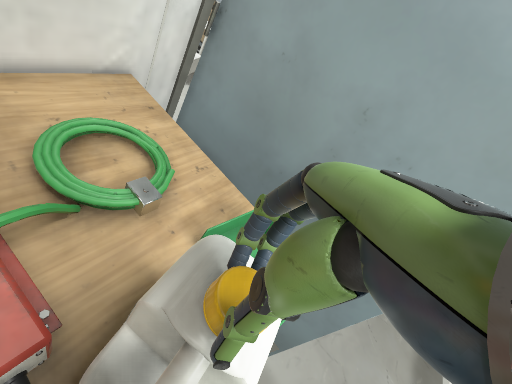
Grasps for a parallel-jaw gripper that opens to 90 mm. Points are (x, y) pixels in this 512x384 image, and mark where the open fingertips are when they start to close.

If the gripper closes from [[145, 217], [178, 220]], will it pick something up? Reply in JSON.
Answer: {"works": false, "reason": "finger_hits_object"}

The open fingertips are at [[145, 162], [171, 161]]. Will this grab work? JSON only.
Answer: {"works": true}

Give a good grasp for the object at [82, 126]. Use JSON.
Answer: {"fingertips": [[148, 172], [176, 178]]}

